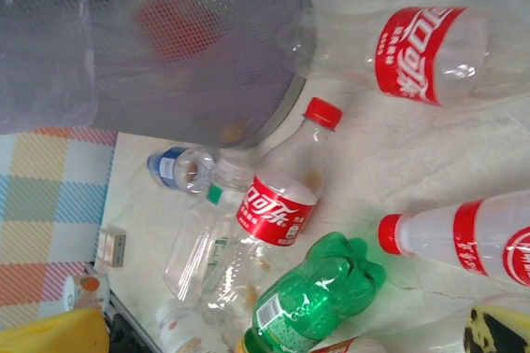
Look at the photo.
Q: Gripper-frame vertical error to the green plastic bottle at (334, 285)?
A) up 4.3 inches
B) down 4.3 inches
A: B)
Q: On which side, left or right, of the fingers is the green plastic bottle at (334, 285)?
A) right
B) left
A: A)
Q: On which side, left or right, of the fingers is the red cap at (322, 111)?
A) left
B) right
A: B)
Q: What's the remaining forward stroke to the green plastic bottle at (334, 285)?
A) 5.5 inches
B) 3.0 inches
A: A)
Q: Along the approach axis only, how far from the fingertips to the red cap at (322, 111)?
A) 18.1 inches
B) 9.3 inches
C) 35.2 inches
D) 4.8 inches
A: B)
